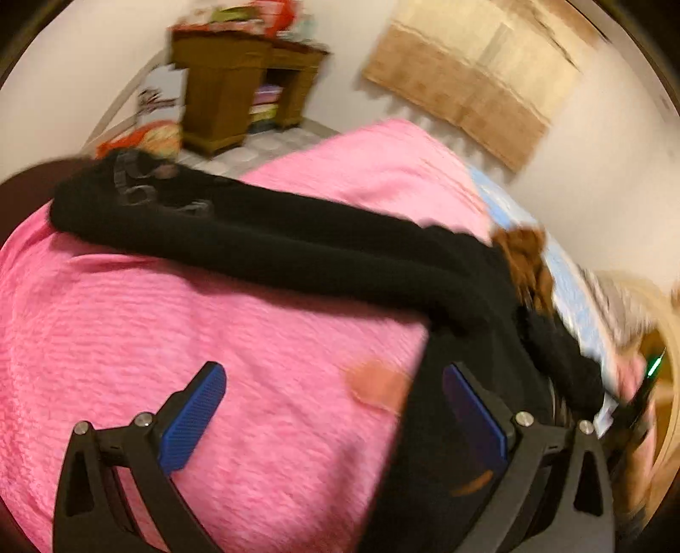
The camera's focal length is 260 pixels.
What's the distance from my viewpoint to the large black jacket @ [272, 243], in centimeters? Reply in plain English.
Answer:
The z-distance from the camera to the large black jacket @ [272, 243] is 17.7 centimeters.
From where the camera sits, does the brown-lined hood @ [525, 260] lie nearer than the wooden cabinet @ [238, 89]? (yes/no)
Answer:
Yes.
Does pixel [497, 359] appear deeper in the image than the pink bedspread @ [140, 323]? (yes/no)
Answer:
Yes.
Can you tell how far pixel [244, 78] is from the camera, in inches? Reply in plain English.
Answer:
From the lens, pixel [244, 78] is about 37.6 inches away.
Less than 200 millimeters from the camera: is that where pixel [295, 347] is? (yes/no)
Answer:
Yes.
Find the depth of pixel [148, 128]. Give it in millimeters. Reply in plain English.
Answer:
From the lens, pixel [148, 128] is about 892 millimeters away.
